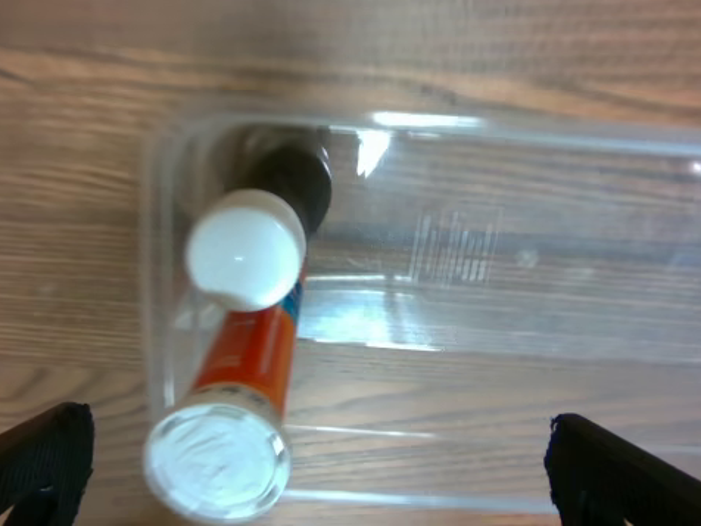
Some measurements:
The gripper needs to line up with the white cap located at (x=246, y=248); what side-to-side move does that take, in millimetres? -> It comes to 17 mm left.
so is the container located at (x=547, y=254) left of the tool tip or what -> Nope.
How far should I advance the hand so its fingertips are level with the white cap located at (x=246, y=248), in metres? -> About 0.038 m along the axis.
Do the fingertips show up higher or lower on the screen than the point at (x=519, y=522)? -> In the picture, the fingertips appear higher than the point at (x=519, y=522).
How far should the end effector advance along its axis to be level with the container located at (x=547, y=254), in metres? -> 0.151 m.
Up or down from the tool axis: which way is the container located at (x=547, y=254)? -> Go down.
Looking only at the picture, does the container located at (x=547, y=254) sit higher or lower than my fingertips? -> The container located at (x=547, y=254) is higher in the picture.
